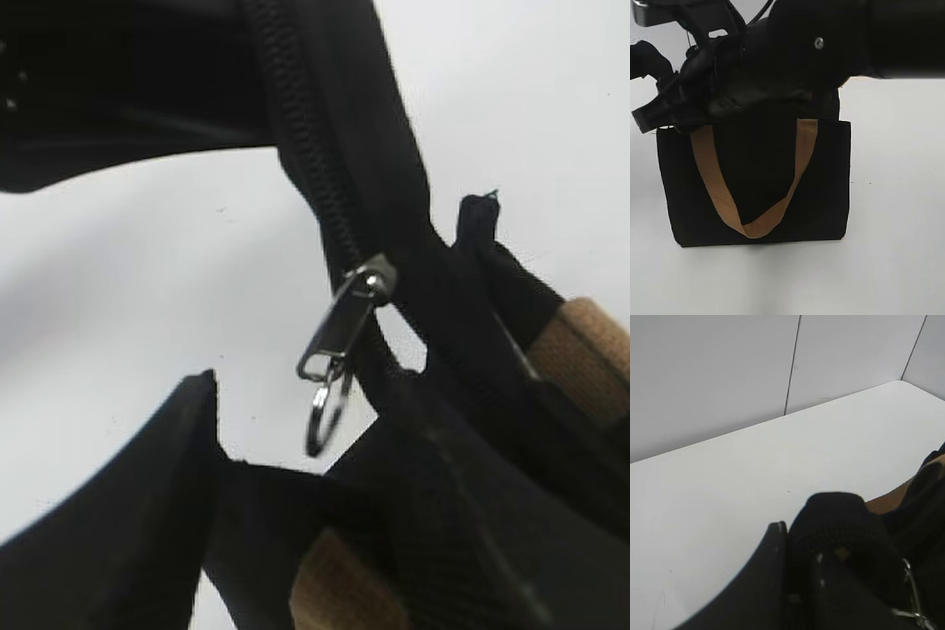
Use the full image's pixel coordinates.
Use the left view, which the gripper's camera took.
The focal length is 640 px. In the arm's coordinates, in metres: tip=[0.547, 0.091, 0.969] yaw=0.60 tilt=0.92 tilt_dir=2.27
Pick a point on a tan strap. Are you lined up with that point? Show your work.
Tan strap: pixel (598, 355)
Spot straight below the gripper: (353, 549)
Offset right in the picture ≈ 0.063 m
Offset up in the picture ≈ 0.018 m
Picture right, in the arm's axes = (cos(yaw), sin(yaw)) = (cos(0.60), sin(0.60)) = (0.825, 0.565)
Picture up, in the arm's axes = (-sin(yaw), cos(yaw)) = (-0.565, 0.825)
Move = offset right * picture right + offset up * picture up = 0.063 * (0.825, 0.565) + 0.018 * (-0.565, 0.825) = (0.042, 0.050) m
Target = tip + move = (0.547, 0.091) + (0.042, 0.050) = (0.589, 0.141) m
Length of the move = sqrt(0.042^2 + 0.050^2) = 0.065 m
Lined up (within 0.02 m)? 0.065 >= 0.02, so no
